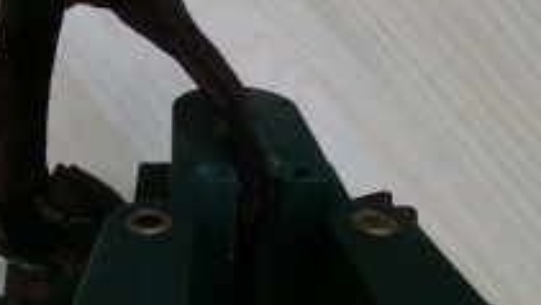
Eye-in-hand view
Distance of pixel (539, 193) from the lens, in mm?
That's 271 mm.

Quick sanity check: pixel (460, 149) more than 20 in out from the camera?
No

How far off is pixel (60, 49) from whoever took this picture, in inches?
It's 7.5 in away.

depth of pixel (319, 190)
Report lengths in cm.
Its depth is about 7.8 cm.

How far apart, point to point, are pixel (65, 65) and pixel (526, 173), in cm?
Roughly 20.5 cm in a straight line.

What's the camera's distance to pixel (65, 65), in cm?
About 19.1 cm from the camera.

